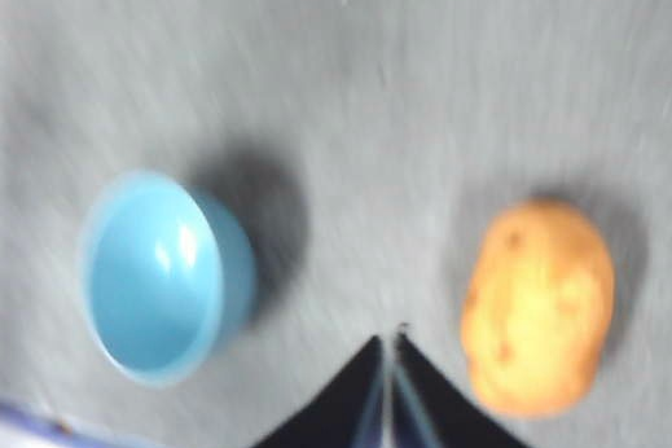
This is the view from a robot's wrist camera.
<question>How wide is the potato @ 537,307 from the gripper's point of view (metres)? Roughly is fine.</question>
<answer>0.06 m.</answer>
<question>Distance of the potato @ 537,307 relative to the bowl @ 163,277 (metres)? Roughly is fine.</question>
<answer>0.27 m.</answer>
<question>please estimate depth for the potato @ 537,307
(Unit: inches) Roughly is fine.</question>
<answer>9 in.</answer>
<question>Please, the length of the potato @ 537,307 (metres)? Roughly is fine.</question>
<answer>0.10 m.</answer>
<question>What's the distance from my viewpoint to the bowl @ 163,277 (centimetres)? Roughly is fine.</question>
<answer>40 cm.</answer>
